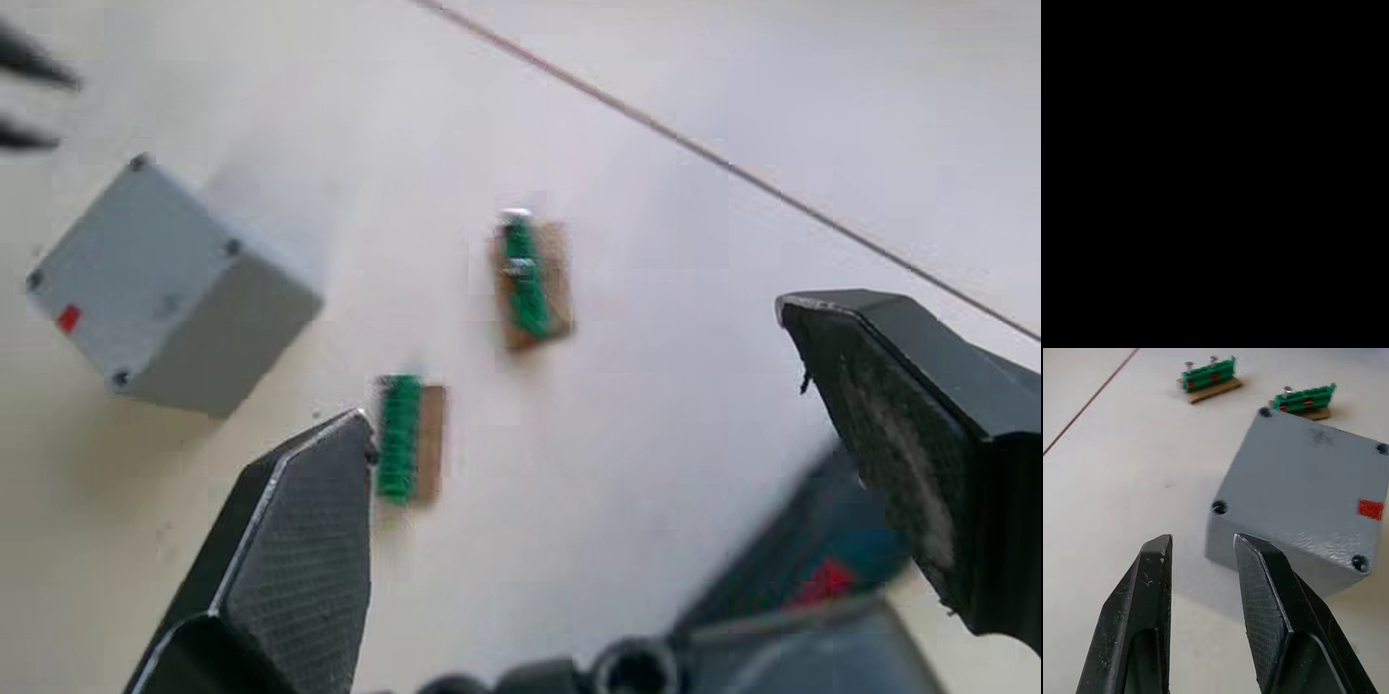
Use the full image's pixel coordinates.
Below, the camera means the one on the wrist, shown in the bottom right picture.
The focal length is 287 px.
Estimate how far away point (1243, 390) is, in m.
0.248
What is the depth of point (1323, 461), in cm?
14.4
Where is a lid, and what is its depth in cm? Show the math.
Location: (1308, 463)
Edge pixels: (1235, 458), (1381, 512)
Size in the image = sqrt((1381 - 1235)^2 + (512 - 458)^2) = 156 px
Real size ≈ 7.2 cm
Depth = focal length * real size / size in the image = 287 * 7.2 / 156 = 13.2 cm
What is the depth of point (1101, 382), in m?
0.258
